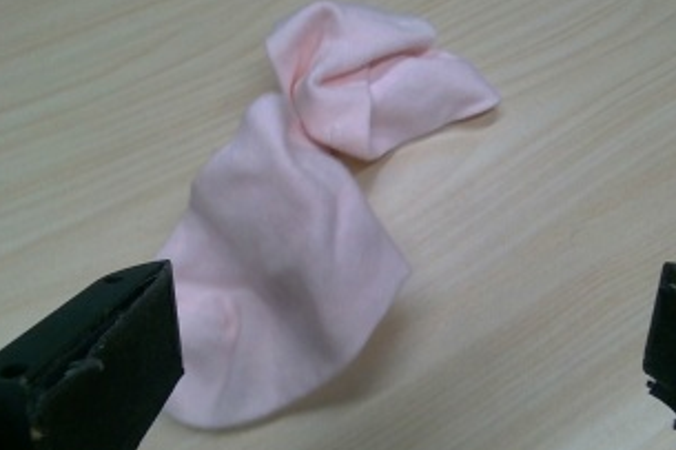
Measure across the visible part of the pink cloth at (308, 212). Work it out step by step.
Actual size: about 18.5 cm
Edge pixels: (197, 426), (409, 19)
Size in the image = sqrt((409 - 197)^2 + (426 - 19)^2) = 459 px
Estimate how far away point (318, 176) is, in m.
0.152
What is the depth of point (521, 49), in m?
0.236
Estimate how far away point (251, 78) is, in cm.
23.0
